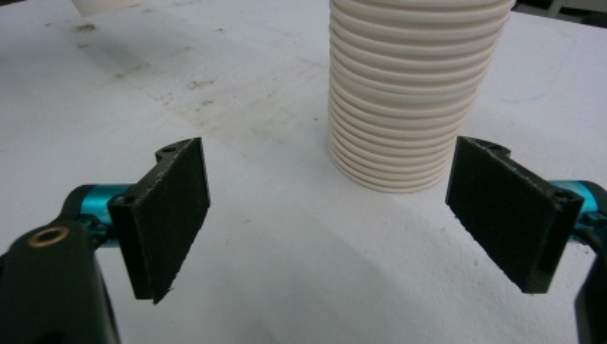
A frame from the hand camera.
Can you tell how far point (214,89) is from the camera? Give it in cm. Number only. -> 24.4
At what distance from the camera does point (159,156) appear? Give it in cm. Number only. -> 9.1
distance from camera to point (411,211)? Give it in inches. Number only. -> 6.2
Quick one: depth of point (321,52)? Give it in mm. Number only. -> 287
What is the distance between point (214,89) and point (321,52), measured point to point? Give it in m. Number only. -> 0.107
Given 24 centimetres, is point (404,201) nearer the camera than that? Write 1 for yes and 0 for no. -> 1
